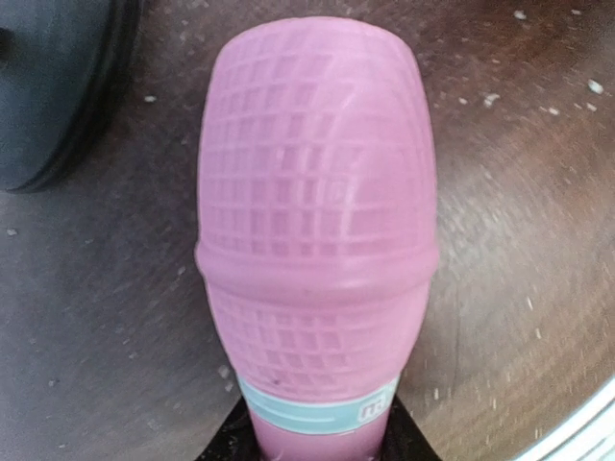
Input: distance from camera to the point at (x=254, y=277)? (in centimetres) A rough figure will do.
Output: Looks like 4 centimetres.
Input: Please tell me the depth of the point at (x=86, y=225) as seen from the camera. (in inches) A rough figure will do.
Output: Roughly 4 inches.
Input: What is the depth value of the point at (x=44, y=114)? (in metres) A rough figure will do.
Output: It's 0.07 metres away.
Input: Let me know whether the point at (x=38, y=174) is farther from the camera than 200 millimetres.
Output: no
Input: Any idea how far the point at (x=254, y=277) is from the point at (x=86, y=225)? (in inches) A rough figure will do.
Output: approx 4 inches
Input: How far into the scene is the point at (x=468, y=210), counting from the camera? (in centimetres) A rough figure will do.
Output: Estimated at 9 centimetres.
